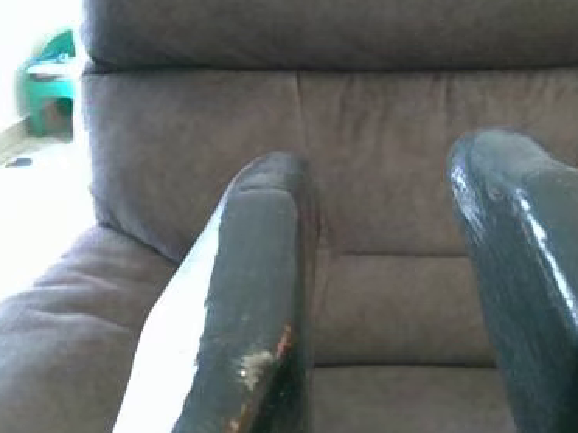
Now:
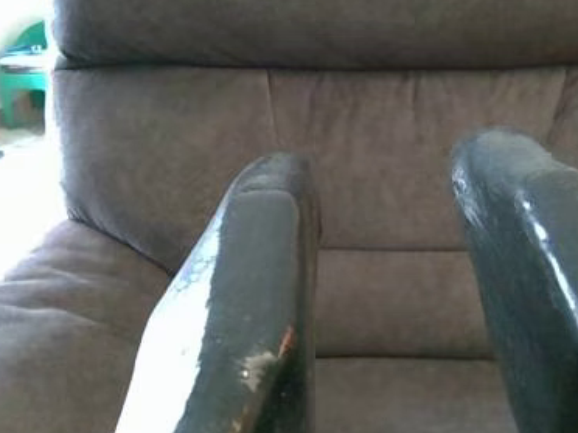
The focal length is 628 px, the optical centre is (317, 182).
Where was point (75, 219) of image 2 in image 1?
[103, 224]
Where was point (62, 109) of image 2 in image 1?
[90, 113]
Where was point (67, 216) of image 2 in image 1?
[96, 221]
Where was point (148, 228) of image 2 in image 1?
[176, 234]
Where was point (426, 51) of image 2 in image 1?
[459, 51]
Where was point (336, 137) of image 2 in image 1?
[367, 139]
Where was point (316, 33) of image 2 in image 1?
[345, 33]
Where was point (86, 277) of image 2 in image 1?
[114, 282]
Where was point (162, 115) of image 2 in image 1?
[190, 119]
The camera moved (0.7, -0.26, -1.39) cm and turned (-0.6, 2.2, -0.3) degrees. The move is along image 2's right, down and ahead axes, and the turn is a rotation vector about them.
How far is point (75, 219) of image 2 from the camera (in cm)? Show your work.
In image 1: (103, 224)
Lens distortion: small
With the camera's turn undone = (103, 224) rotated by (0.6, -2.2, 0.3) degrees = (76, 217)
Disparity in y = 217 - 219 = -2 px, too small to triangulate
Depth by eye ≈ 74.1 cm
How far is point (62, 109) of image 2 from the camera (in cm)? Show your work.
In image 1: (90, 113)
Lens distortion: small
With the camera's turn undone = (90, 113) rotated by (0.6, -2.2, 0.3) degrees = (62, 104)
Disparity in y = 104 - 109 = -5 px, too small to triangulate
Depth by eye ≈ 72.0 cm
